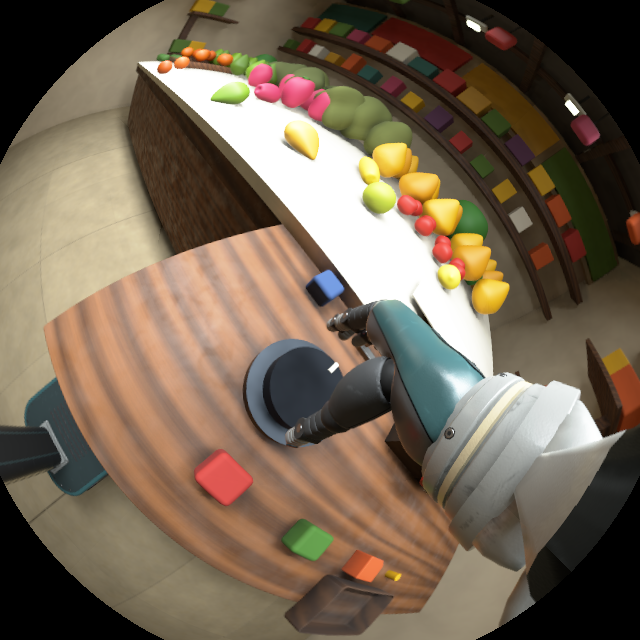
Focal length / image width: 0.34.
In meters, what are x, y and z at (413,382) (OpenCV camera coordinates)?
(0.036, 0.024, 0.075)

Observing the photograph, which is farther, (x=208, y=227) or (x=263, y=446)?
(x=208, y=227)

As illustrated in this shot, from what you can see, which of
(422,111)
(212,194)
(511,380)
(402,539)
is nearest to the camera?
(511,380)

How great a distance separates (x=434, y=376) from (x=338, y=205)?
55.5 cm

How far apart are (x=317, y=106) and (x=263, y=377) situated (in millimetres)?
1524

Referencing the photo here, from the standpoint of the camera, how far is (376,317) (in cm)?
12.5

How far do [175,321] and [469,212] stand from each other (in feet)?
5.193

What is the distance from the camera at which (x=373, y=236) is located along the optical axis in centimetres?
55.1

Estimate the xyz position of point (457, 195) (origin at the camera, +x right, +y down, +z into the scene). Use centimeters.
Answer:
(179.7, -162.7, 206.8)

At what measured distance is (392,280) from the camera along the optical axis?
1.650 ft

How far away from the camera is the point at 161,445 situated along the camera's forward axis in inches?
6.45

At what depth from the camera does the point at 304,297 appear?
0.372 metres

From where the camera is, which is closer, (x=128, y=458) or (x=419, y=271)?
(x=128, y=458)

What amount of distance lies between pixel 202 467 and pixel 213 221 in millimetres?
755

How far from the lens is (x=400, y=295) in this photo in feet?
1.626

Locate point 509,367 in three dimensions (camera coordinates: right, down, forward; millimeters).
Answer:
(2146, 538, 1718)

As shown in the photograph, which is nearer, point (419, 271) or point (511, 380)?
point (511, 380)

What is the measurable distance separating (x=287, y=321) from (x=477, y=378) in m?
0.289

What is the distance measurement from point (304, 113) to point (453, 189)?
2143 millimetres

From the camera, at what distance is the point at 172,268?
0.252m

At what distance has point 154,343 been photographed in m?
0.205

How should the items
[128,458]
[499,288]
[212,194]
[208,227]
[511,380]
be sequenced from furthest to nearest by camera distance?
[499,288], [208,227], [212,194], [128,458], [511,380]

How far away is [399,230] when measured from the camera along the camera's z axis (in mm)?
720
